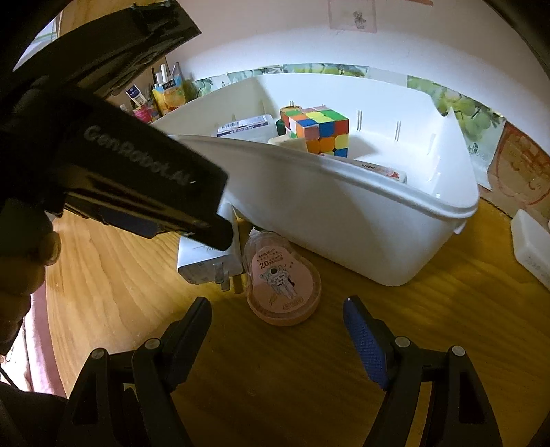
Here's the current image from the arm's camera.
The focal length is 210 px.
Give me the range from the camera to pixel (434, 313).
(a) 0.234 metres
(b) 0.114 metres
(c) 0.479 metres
b
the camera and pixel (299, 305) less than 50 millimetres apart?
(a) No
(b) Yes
a
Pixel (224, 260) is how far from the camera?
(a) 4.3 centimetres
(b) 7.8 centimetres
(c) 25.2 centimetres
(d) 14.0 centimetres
d
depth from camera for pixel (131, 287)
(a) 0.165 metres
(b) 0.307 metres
a
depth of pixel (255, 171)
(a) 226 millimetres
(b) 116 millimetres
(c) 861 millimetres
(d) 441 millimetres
b
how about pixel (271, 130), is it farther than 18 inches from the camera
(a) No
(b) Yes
a
